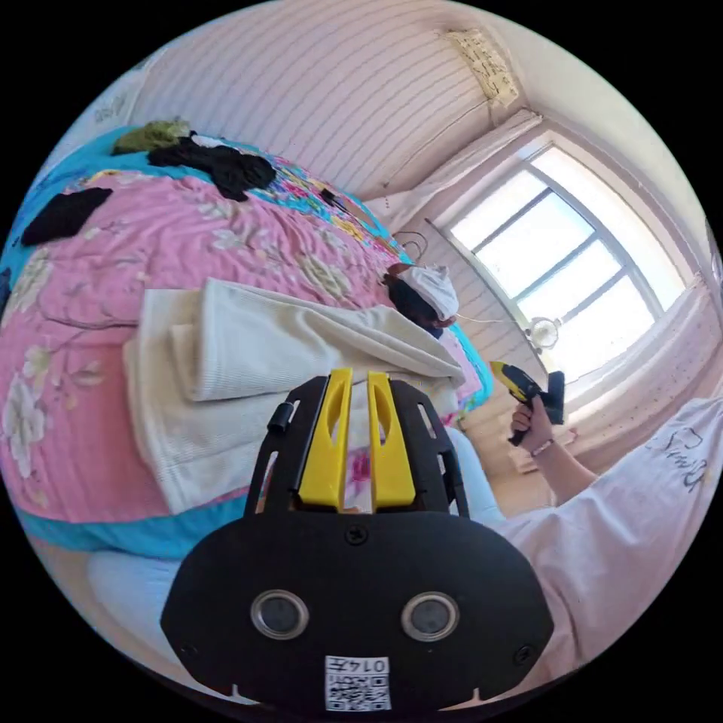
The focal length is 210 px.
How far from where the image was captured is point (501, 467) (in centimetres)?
148.1

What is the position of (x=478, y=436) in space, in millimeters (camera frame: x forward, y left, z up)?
(1636, -986, -586)

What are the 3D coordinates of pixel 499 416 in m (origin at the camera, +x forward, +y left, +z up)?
(1.523, -1.113, -0.396)

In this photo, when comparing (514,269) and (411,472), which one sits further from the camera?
(514,269)

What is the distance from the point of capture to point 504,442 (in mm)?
1466

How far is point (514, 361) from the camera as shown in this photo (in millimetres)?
1501

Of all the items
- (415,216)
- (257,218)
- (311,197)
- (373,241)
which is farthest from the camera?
(415,216)

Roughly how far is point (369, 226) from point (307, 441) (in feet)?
5.171

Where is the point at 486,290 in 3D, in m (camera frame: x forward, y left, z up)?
(1.596, -1.052, 0.683)

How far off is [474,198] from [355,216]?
146.1 centimetres

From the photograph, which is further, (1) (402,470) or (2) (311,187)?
(2) (311,187)

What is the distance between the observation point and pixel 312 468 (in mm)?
68

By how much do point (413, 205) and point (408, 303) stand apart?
1.793 meters

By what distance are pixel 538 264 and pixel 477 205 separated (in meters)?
0.865

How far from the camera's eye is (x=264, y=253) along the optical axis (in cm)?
42.9

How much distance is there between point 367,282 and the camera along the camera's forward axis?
27.24 inches

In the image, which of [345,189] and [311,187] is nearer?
[311,187]

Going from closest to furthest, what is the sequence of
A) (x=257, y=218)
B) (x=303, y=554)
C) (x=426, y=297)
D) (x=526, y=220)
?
1. (x=303, y=554)
2. (x=257, y=218)
3. (x=426, y=297)
4. (x=526, y=220)

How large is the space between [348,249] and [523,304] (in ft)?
5.616

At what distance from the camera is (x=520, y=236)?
1.462 metres

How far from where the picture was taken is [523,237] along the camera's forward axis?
4.745 feet

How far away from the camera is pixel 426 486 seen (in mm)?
63

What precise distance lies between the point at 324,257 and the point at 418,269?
362mm
